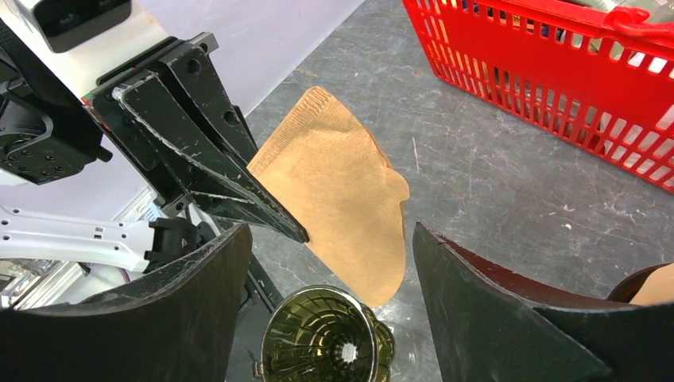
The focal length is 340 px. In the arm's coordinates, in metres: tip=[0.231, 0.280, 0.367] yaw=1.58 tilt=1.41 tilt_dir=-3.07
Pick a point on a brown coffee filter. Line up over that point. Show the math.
Brown coffee filter: pixel (321, 166)
Going straight down, the gripper lands at: (376, 272)
Gap right in the image ≈ -0.007 m
Gap up in the image ≈ 0.038 m
Image right, in the arm's axes = (cos(yaw), sin(yaw)) = (cos(1.58), sin(1.58)) = (-0.009, 1.000)
Image up, in the arm's axes = (-sin(yaw), cos(yaw)) = (-1.000, -0.009)
Move = gap right * image right + gap up * image up = -0.007 * (-0.009, 1.000) + 0.038 * (-1.000, -0.009) = (-0.038, -0.007) m
Goal = tip + move = (0.231, 0.280) + (-0.038, -0.007) = (0.193, 0.273) m
Length of the move = sqrt((-0.038)^2 + (-0.007)^2) = 0.039 m
Lined up before moving (within 0.02 m)? 0.039 >= 0.02, so no
